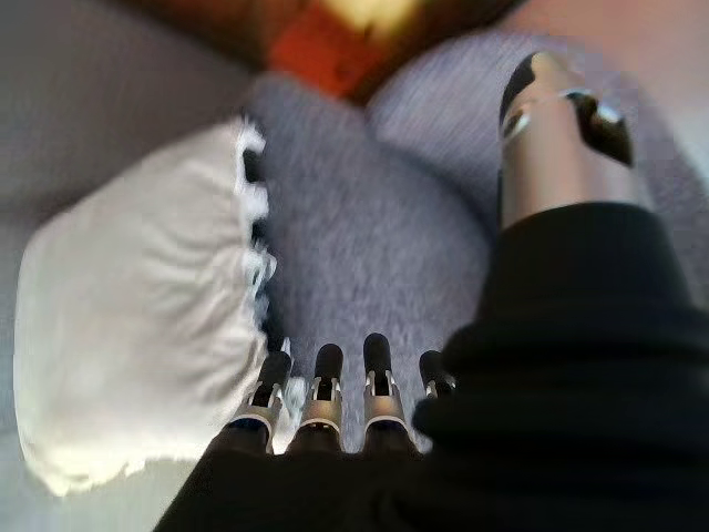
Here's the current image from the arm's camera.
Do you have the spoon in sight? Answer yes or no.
No.
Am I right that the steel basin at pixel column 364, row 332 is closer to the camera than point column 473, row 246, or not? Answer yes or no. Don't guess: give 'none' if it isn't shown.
none
